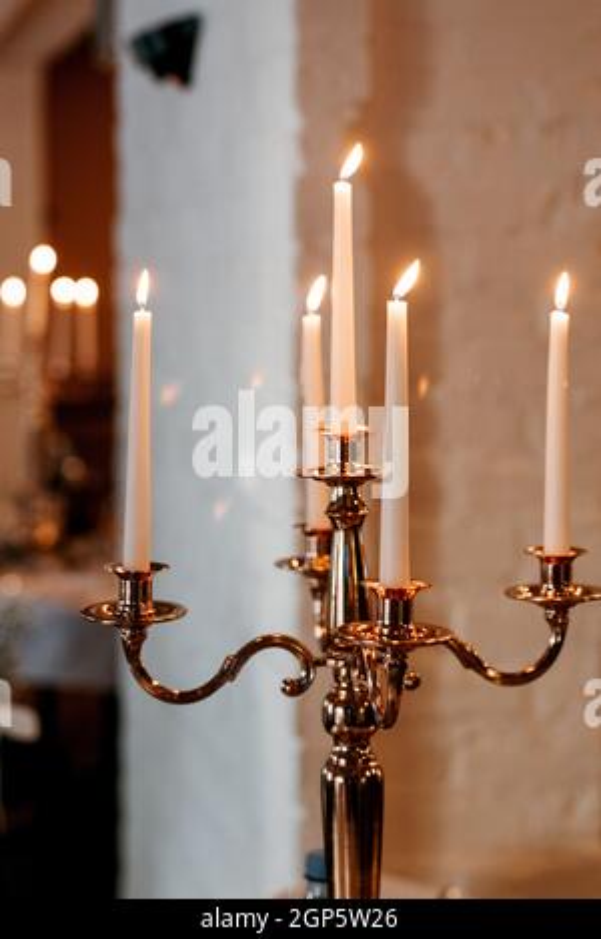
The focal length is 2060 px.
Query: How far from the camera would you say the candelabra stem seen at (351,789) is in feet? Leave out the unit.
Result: 5.9
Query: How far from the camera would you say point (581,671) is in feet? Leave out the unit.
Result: 8.4
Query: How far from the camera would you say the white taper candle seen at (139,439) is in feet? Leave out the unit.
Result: 5.6
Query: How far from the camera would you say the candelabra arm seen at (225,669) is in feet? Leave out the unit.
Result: 5.7
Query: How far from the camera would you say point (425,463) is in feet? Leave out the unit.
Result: 8.4
